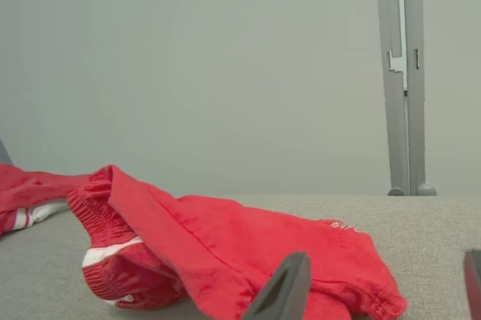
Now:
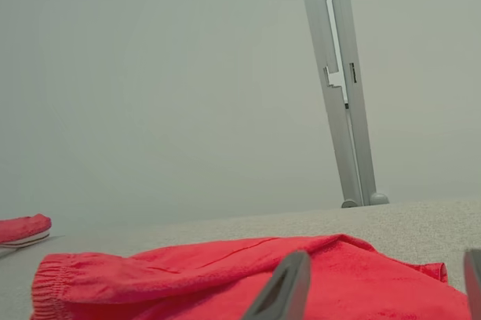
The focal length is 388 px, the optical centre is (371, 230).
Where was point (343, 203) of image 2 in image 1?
[390, 191]
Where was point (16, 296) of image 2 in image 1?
[79, 250]
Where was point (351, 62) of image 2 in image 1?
[415, 48]
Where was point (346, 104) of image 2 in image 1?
[405, 91]
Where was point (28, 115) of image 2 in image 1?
[94, 76]
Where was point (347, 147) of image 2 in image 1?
[401, 135]
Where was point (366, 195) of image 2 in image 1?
[414, 185]
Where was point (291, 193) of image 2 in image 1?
[339, 176]
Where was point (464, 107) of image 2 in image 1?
out of view
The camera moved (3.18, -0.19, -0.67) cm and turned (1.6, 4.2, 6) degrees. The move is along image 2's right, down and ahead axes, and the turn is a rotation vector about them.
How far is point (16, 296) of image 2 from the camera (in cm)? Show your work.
In image 1: (79, 250)
Lens distortion: too large to triangulate
Estimated depth ≈ 39.3 cm
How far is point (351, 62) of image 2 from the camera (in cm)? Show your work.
In image 1: (415, 48)
Lens distortion: small
Corrected for the turn = (415, 48) rotated by (-1.6, -4.2, -6) degrees = (368, 60)
Parallax in x = 368 − 351 = 17 px
Pixels from centre = 368 − 371 = -3 px
Depth = (focal length × move right − pixels from centre × move ahead) / parallax = (388 × 3.18 − (-3) × (-0.67)) / 17 = (1233.84 − 2.01) / 17 = 1231.83 / 17 = 72.5 cm
